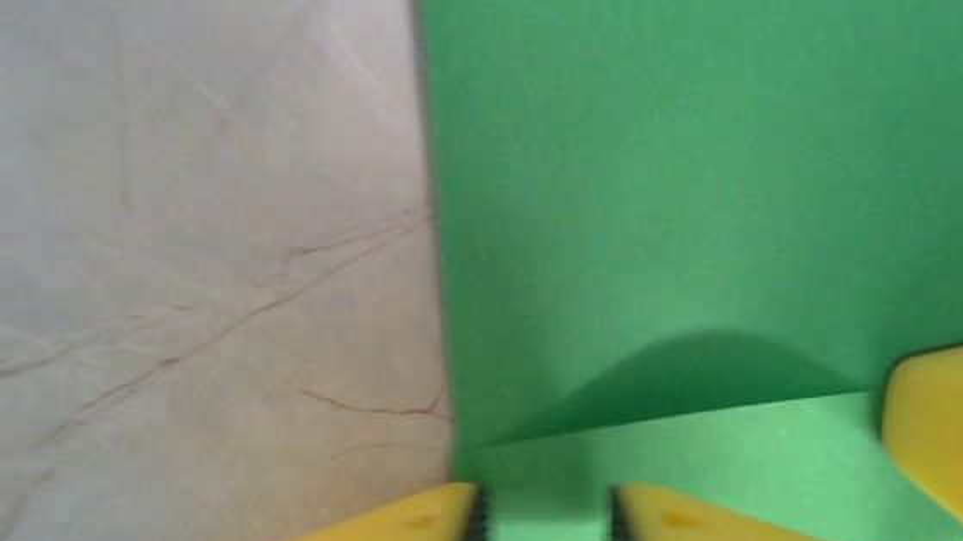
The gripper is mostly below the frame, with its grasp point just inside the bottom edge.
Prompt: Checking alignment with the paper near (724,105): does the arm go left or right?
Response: It's right for the paper near (724,105).

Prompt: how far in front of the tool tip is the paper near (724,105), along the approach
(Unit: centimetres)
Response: About 2.0 centimeters along the axis.

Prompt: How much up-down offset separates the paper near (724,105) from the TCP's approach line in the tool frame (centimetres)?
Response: Move 5.2 centimeters up.

